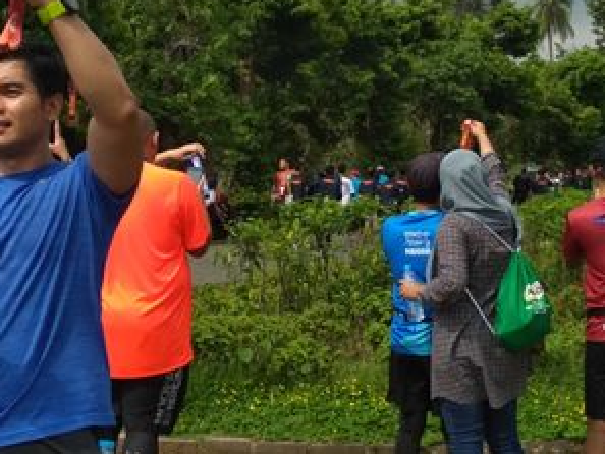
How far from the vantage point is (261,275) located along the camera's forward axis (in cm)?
960

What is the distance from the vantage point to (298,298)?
9.51 m

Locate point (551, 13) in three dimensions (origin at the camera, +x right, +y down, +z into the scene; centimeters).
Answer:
(1388, -1197, 6944)

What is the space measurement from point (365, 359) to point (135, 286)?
395 cm

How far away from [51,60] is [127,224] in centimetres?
235

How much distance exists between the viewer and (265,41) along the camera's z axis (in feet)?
90.1

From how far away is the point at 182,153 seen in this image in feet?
15.2

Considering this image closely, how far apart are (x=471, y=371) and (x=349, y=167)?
97.3ft

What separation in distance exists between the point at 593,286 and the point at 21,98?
11.5ft

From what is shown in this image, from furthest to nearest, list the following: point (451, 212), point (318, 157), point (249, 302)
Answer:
1. point (318, 157)
2. point (249, 302)
3. point (451, 212)

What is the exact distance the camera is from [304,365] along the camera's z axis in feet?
26.0

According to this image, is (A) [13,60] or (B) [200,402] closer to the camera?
(A) [13,60]

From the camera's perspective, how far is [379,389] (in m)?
7.71

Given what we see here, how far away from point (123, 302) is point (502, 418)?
1.66 m

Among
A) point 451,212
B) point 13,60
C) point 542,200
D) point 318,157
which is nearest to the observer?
point 13,60

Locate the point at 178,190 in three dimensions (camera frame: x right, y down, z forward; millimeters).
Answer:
(-505, -149, 5019)

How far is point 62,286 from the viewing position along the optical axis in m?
2.65

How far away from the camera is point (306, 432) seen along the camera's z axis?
22.3 ft

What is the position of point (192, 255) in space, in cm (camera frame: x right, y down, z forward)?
(-47, 12, 526)

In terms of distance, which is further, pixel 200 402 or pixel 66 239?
pixel 200 402

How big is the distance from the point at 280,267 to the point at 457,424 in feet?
14.3

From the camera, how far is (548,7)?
69372mm

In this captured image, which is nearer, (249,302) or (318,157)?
(249,302)
